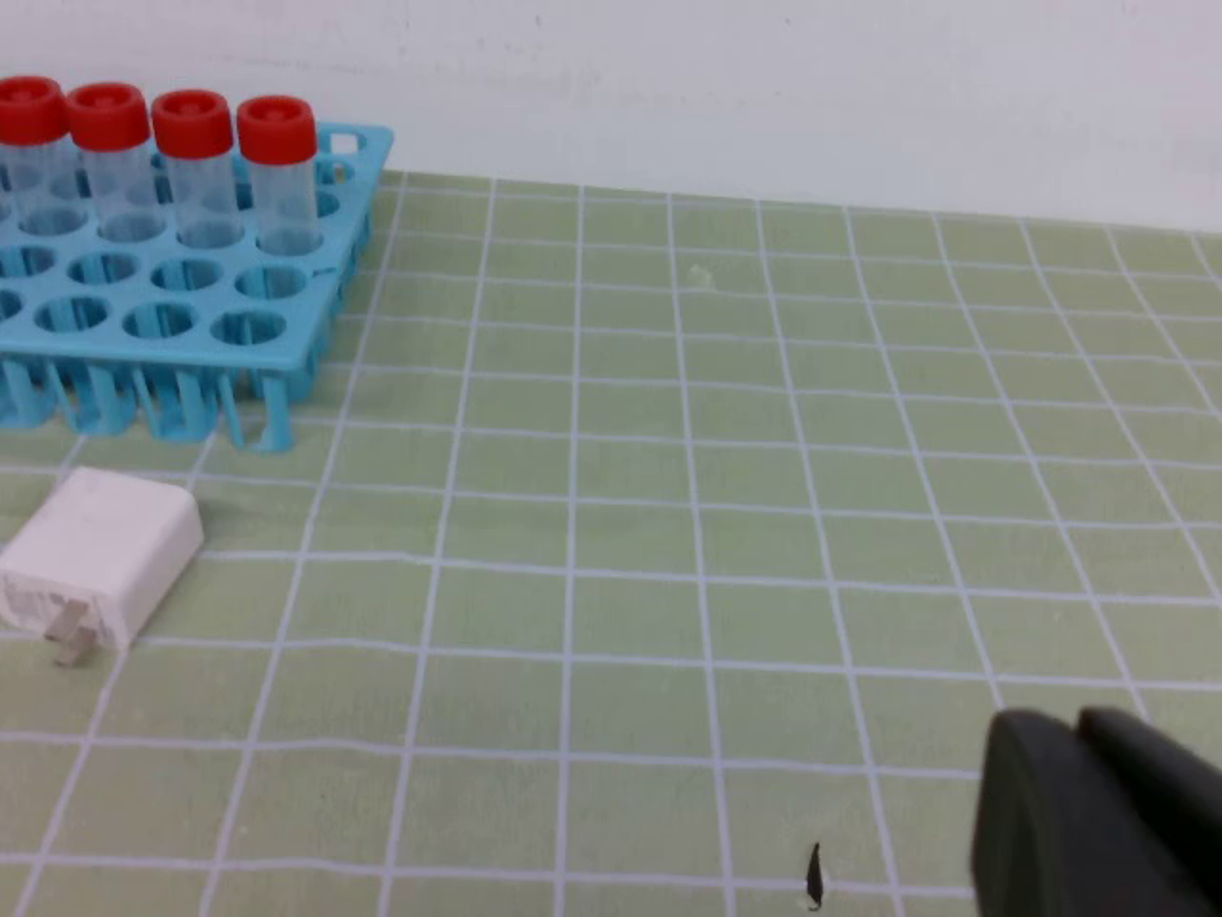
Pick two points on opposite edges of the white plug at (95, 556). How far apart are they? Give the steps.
Physical size ≈ 6.3 cm
Edges: (39, 635), (151, 480)
Apparent size = √((151 − 39)² + (635 − 480)²) = 191 px
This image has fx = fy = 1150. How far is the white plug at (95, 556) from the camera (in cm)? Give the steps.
Depth = focal length × physical size / apparent size = 1150 × 6.3 / 191 = 37.9 cm
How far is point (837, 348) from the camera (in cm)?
56.0
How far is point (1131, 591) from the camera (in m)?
0.447
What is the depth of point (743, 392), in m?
0.527
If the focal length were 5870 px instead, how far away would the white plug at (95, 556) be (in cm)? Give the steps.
Depth = focal length × physical size / apparent size = 5870 × 6.3 / 191 = 193.6 cm
